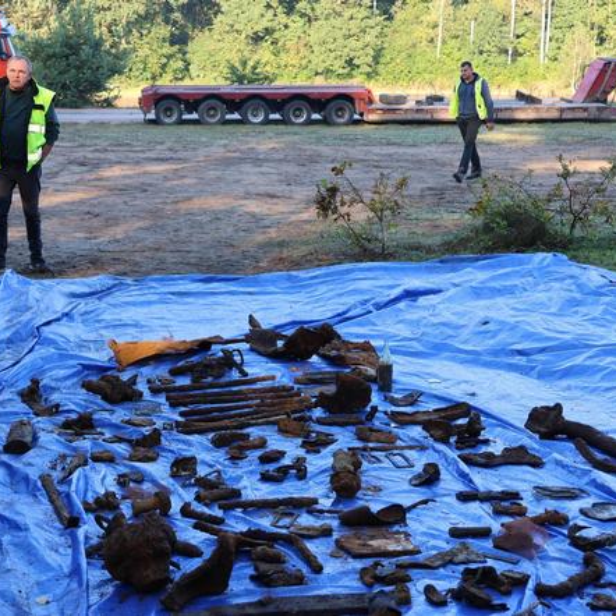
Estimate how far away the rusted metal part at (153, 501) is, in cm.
485.9
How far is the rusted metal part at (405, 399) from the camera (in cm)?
649.2
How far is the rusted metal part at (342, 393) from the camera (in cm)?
618.8
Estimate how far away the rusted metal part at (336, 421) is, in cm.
605.1
